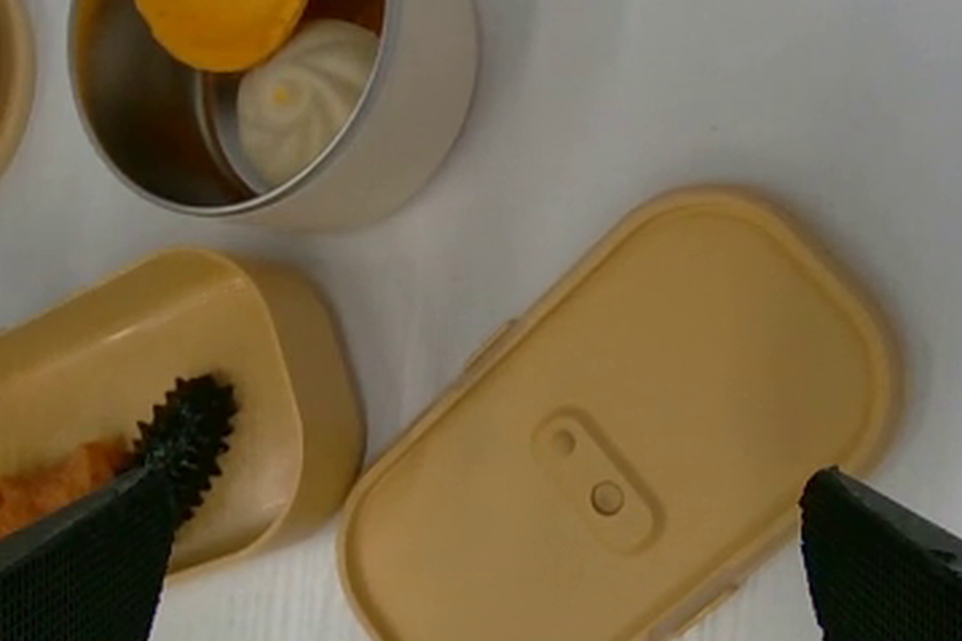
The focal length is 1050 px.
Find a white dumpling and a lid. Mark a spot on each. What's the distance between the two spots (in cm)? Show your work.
White dumpling: pixel (301, 95), depth ≈ 31.5 cm
Lid: pixel (623, 454), depth ≈ 31.0 cm
Difference in the image plane ≈ 14.4 cm
Depth difference = 31.5 - 31.0 = 0.5 cm
Total distance = √(difference in the image plane² + depth difference²) = √(14.4² + 0.5²) = 14.4 cm
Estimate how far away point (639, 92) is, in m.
0.316
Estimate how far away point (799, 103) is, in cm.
29.8
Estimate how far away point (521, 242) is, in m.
0.331
